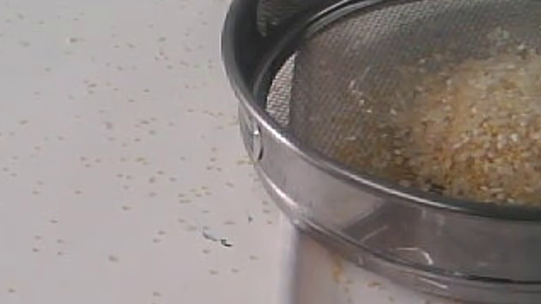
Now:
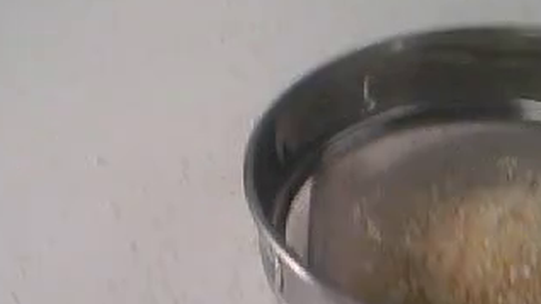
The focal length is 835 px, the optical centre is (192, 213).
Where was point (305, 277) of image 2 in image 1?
[287, 137]
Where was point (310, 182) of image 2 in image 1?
[294, 55]
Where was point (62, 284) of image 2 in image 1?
[36, 160]
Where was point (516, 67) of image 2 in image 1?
out of view
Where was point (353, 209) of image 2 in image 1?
[337, 82]
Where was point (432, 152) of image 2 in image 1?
[422, 24]
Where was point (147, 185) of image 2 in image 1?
[125, 63]
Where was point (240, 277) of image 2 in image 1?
[220, 152]
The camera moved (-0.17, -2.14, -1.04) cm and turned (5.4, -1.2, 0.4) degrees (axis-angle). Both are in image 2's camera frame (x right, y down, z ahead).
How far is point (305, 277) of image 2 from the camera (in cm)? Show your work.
In image 1: (287, 137)
Lens distortion: small
Without the rotation = (287, 137) rotated by (-5.4, 1.2, -0.4) degrees = (304, 215)
Parallax in y = 215 − 277 = -62 px
Pixels from centre = 215 − 213 = 2 px
Depth = (focal length × move down − pixels from centre × move ahead) ÷ parallax = (835 × (-2.14) − 2 × (-1.04)) ÷ (-62) = (-1786.9 − (-2.08)) ÷ (-62) = -1784.82 ÷ (-62) = 28.8 cm
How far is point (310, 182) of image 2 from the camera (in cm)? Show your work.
In image 1: (294, 55)
Lens distortion: small
Without the rotation = (294, 55) rotated by (-5.4, 1.2, -0.4) degrees = (310, 134)
Parallax in y = 134 − 182 = -48 px
Pixels from centre = 134 − 213 = -79 px
Depth = (focal length × move down − pixels from centre × move ahead) ÷ parallax = (835 × (-2.14) − (-79) × (-1.04)) ÷ (-48) = (-1786.9 − 82.16) ÷ (-48) = -1869.06 ÷ (-48) = 38.9 cm
